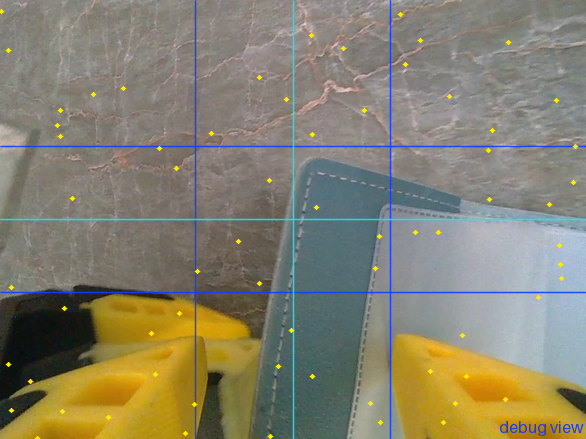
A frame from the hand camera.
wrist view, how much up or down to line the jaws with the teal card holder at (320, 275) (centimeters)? 1.6 up
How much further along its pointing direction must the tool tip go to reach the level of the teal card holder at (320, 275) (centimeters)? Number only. 1.1
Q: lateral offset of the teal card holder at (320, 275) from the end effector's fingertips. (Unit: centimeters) 0.6 right
